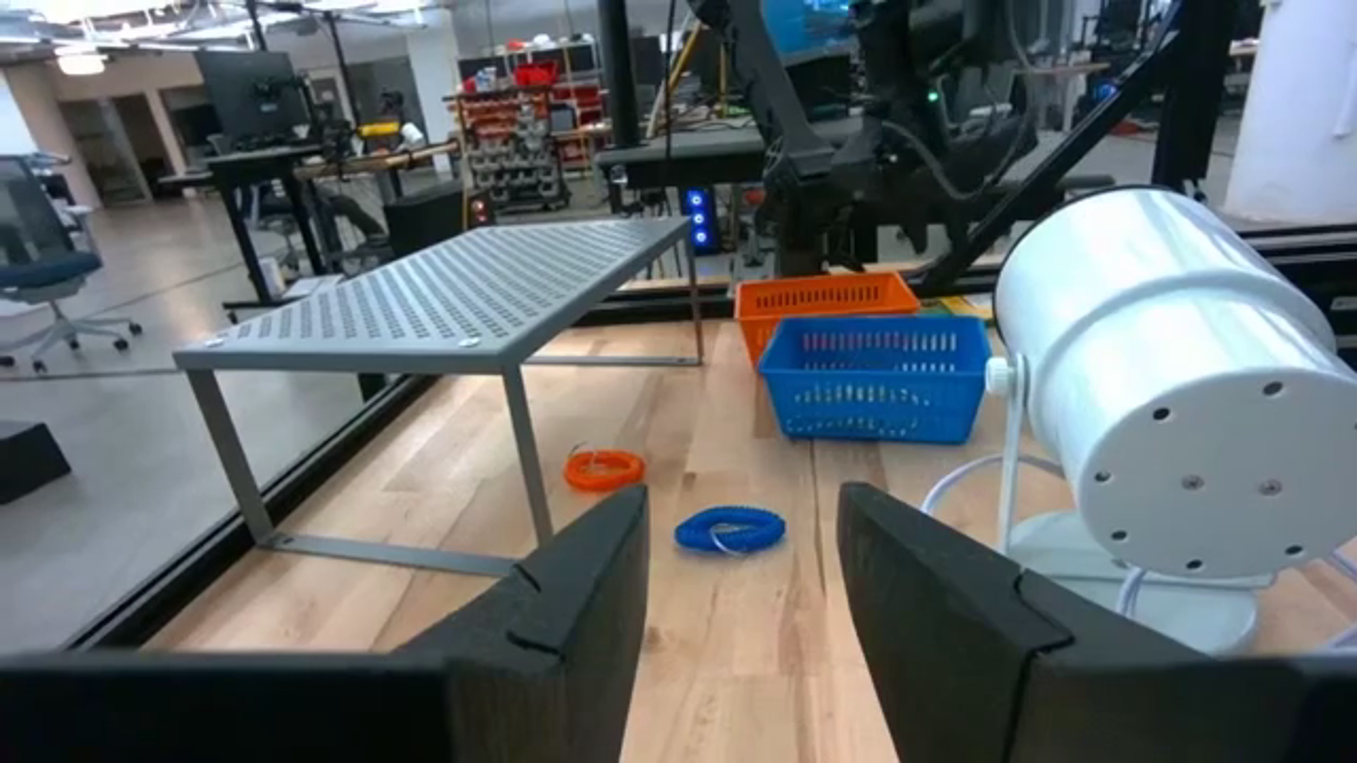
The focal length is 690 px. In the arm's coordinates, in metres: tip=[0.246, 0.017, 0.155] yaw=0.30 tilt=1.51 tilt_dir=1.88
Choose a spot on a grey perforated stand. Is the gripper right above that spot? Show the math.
Grey perforated stand: at (454, 310)
Where the gripper would land: below the image
Offset right in the image ≈ -0.151 m
Offset up in the image ≈ 0.289 m
Image right, in the arm's axes = (cos(yaw), sin(yaw)) = (cos(0.30), sin(0.30)) = (0.955, 0.296)
Image up, in the arm's axes = (-sin(yaw), cos(yaw)) = (-0.296, 0.955)
Move = offset right * image right + offset up * image up = -0.151 * (0.955, 0.296) + 0.289 * (-0.296, 0.955) = (-0.230, 0.231) m
Target = tip + move = (0.246, 0.017) + (-0.230, 0.231) = (0.016, 0.248) m
Distance to move = sqrt((-0.230)^2 + 0.231^2) = 0.326 m
Lined up (within 0.02 m)? 0.326 >= 0.02, so no
